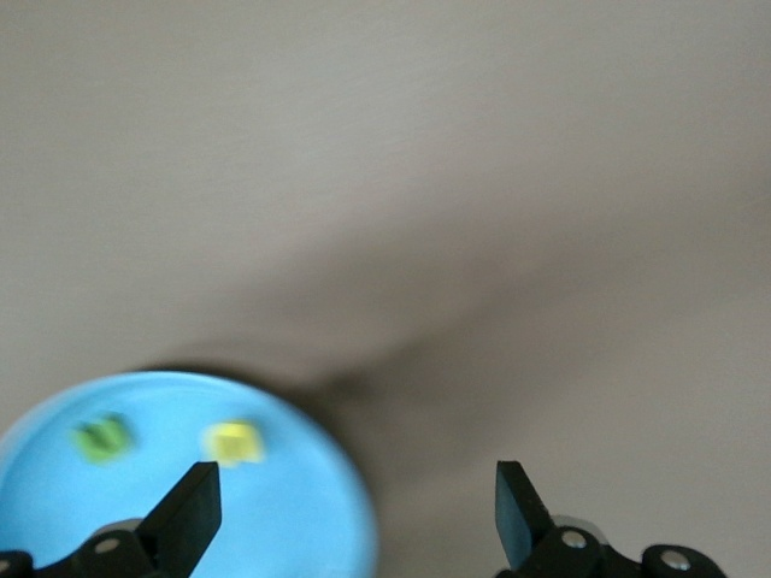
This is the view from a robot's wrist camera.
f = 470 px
Moving the green letter at <101, 437> horizontally to reach the yellow letter at <233, 442>: right or left?
right
What horizontal direction, left or right, takes the green letter at <101, 437> to the blue plate at <289, 518> in this picture?
right
Is the yellow letter at <233, 442> narrow enough relative to a 1.5 centimeters gripper opening? Reply YES or NO.
NO.
